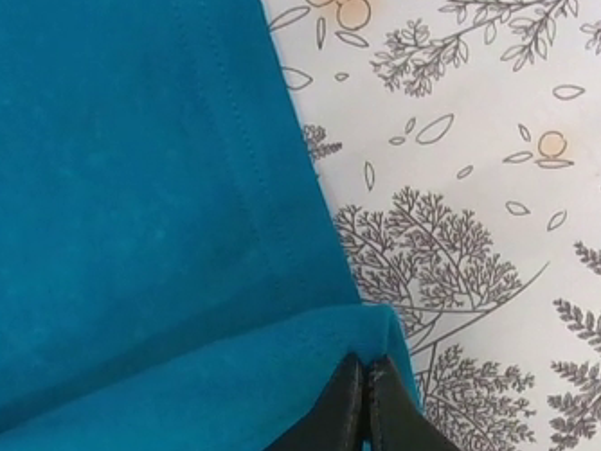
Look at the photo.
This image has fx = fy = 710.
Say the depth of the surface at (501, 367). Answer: 8.1 inches.
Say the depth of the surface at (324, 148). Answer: 7.3 inches.
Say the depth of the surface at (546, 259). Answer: 7.7 inches.
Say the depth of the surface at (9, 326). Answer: 7.8 inches.
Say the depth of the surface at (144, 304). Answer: 7.8 inches.
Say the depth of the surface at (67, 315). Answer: 7.8 inches.
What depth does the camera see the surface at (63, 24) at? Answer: 6.9 inches.
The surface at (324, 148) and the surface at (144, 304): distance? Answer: 2.6 inches.
